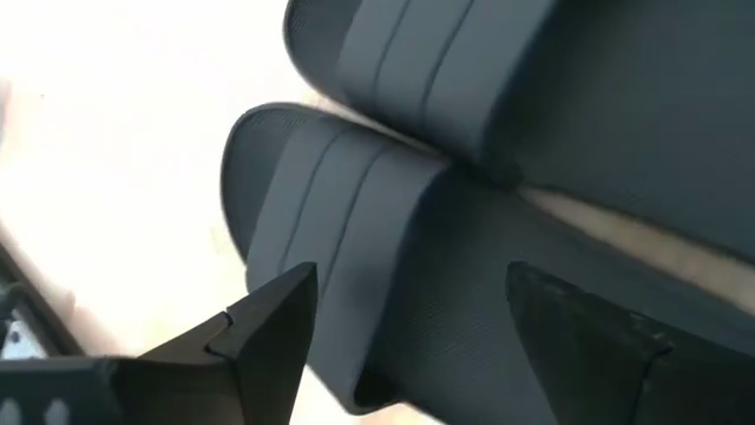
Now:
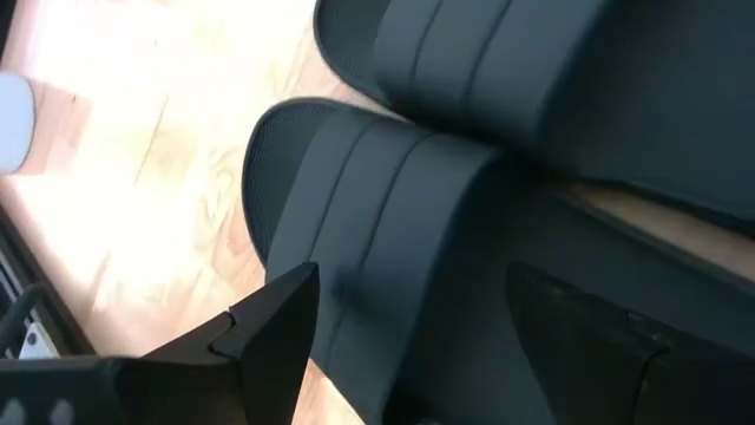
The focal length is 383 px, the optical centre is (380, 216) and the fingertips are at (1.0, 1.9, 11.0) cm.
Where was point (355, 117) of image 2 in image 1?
[324, 126]
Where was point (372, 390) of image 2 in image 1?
[344, 371]
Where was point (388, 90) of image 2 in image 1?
[353, 98]
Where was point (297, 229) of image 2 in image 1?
[274, 231]
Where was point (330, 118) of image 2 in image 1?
[302, 125]
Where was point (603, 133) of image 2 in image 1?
[545, 143]
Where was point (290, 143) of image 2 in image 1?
[265, 148]
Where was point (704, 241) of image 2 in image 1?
[631, 239]
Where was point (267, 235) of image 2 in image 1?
[246, 235]
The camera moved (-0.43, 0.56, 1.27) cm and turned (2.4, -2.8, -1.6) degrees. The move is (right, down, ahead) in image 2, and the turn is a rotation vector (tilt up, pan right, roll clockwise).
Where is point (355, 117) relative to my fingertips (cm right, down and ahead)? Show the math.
In image 1: (324, 126)
Lens distortion: small
With the camera's turn undone = (324, 126) rotated by (-2.4, 2.8, 1.6) degrees = (346, 142)
Shift in y = 142 − 117 = 25 px
Pixels from centre = 142 − 216 = -74 px
Depth = (focal length × move down − pixels from centre × move ahead) / shift = (383 × 0.56 − (-74) × 1.27) / 25 = (214.48 − (-93.98)) / 25 = 308.46 / 25 = 12.3 cm
Right of the camera = (x − centre x) × depth / focal length = (355 − 380) × 12.3 / 383 = -0.8 cm
Down from the camera = (y − centre y) × depth / focal length = (117 − 216) × 12.3 / 383 = -3.2 cm
From the fingertips = (right, down, depth) − fingertips = (-0.8, -3.2, 12.3) − (1.0, 1.9, 11.0) = (-1.8, -5.1, 1.3) cm
Between the fingers? no
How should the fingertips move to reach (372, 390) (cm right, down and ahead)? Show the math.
In image 1: (344, 371)
Lens distortion: small
With the camera's turn undone = (344, 371) rotated by (-2.4, 2.8, 1.6) degrees = (358, 389)
Shift in x = 358 − 372 = -14 px
Pixels from centre = 358 − 380 = -22 px
Depth = (focal length × move right − pixels from centre × move ahead) / shift = (383 × (-0.43) − (-22) × 1.27) / (-14) = (-164.69 − (-27.94)) / (-14) = -136.75 / (-14) = 9.8 cm
Right of the camera = (x − centre x) × depth / focal length = (372 − 380) × 9.8 / 383 = -0.2 cm
Down from the camera = (y − centre y) × depth / focal length = (390 − 216) × 9.8 / 383 = 4.5 cm
From the fingertips = (right, down, depth) − fingertips = (-0.2, 4.5, 9.8) − (1.0, 1.9, 11.0) = (-1.2, 2.6, -1.2) cm
Between the fingers? no
